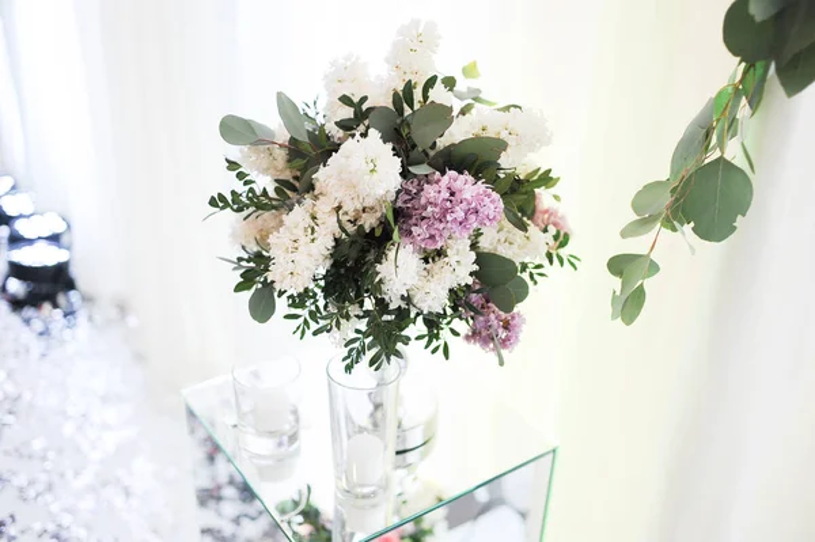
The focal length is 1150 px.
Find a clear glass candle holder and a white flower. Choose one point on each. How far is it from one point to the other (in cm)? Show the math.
Clear glass candle holder: pixel (363, 428), depth ≈ 142.5 cm
White flower: pixel (504, 128), depth ≈ 125.3 cm
Gap across the image ≈ 38.4 cm
Depth gap = 142.5 - 125.3 = 17.2 cm
Total distance = √(gap across the image² + depth gap²) = √(38.4² + 17.2²) = 42.1 cm
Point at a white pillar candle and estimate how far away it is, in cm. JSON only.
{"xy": [364, 459], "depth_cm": 145.3}
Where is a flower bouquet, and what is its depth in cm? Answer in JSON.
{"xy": [394, 208], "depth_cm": 122.8}
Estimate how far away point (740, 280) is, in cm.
132.2
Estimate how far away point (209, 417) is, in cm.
163.9
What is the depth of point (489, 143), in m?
1.216
